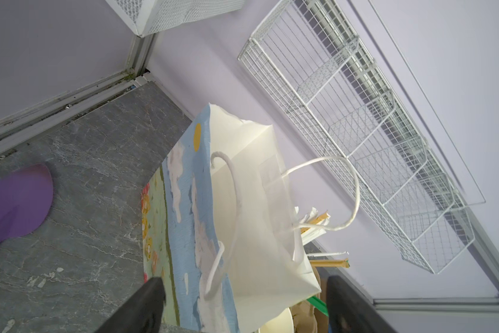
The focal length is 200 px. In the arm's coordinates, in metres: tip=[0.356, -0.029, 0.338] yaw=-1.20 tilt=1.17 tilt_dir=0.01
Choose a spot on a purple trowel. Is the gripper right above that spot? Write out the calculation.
Purple trowel: pixel (11, 208)
Going straight down, the gripper lands at: (103, 308)
Offset right in the image ≈ -0.149 m
Offset up in the image ≈ 0.109 m
Image right, in the arm's axes = (cos(yaw), sin(yaw)) = (cos(-1.20), sin(-1.20)) = (0.362, -0.932)
Image up, in the arm's axes = (-sin(yaw), cos(yaw)) = (0.932, 0.362)
Move = offset right * image right + offset up * image up = -0.149 * (0.362, -0.932) + 0.109 * (0.932, 0.362) = (0.048, 0.178) m
Target = tip + move = (0.356, -0.029) + (0.048, 0.178) = (0.404, 0.149) m
Length of the move = sqrt(0.048^2 + 0.178^2) = 0.184 m
Lined up (within 0.02 m)? 0.184 >= 0.02, so no
